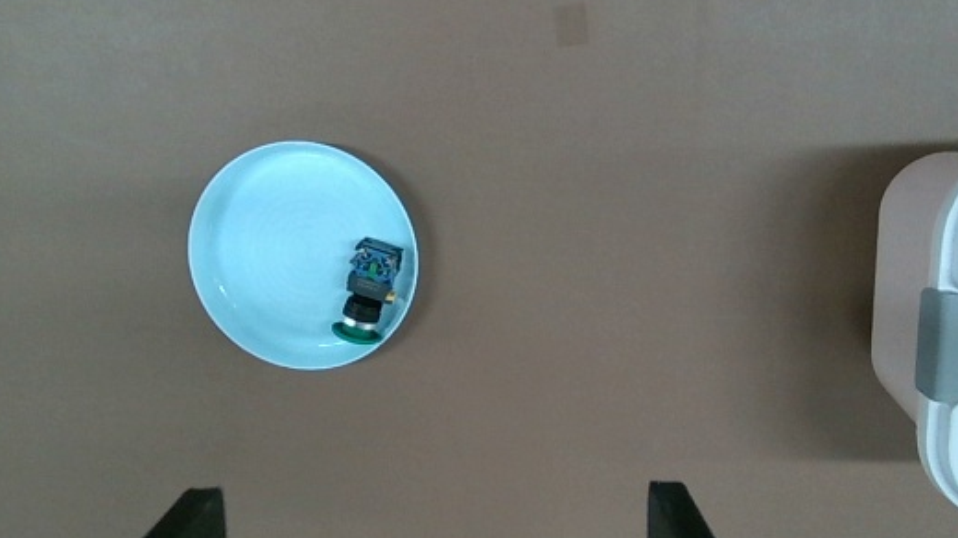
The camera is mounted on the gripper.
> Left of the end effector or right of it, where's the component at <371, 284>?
Left
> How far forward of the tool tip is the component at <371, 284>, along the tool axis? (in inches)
15 inches
